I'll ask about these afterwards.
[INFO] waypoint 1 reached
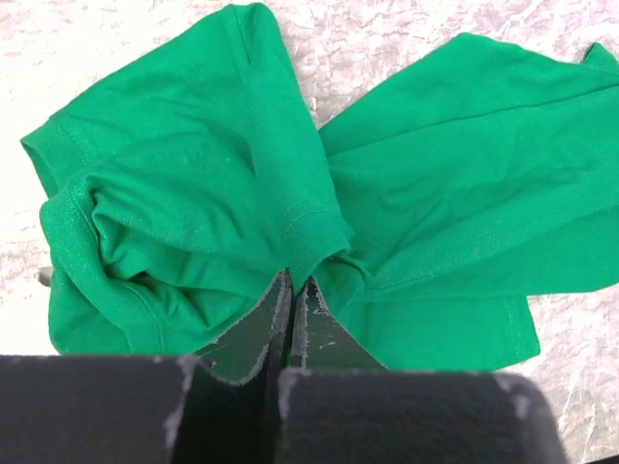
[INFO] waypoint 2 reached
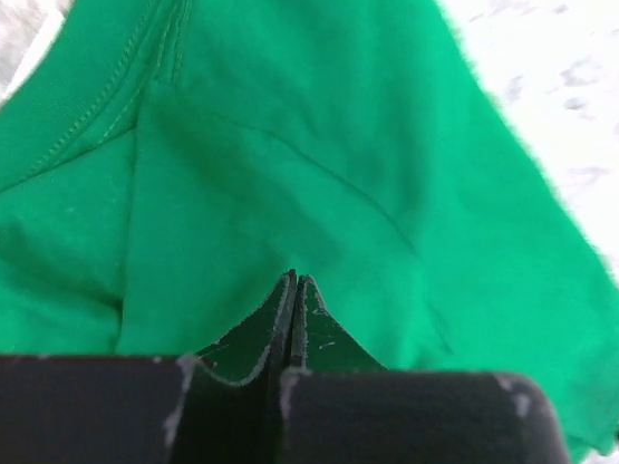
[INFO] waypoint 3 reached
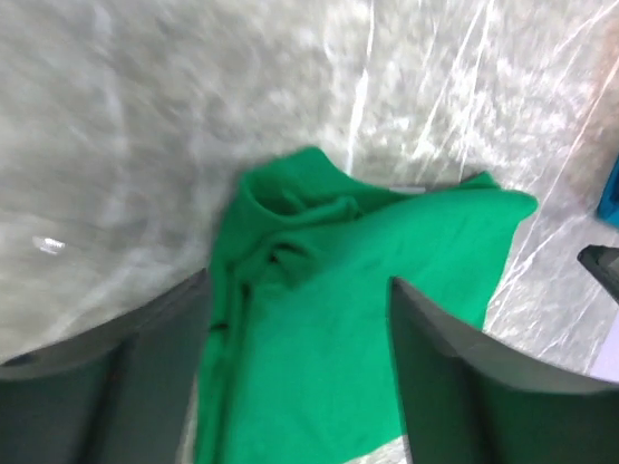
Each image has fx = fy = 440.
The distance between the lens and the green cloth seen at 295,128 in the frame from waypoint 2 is 0.167 meters.
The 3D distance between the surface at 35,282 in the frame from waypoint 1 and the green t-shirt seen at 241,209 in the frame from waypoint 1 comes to 0.131 meters.
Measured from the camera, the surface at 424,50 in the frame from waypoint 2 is 0.174 meters away.
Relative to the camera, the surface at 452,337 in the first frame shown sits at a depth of 0.334 meters.
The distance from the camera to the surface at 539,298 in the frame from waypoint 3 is 0.472 meters.
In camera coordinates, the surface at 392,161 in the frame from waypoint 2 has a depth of 0.189 meters.
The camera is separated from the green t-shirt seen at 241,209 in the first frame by 0.256 meters.
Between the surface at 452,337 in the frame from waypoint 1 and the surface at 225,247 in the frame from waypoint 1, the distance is 0.194 meters.
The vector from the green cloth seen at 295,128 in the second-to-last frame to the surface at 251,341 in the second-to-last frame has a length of 0.100 meters.
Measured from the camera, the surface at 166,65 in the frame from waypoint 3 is 0.176 meters away.
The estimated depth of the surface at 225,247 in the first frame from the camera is 0.247 meters.
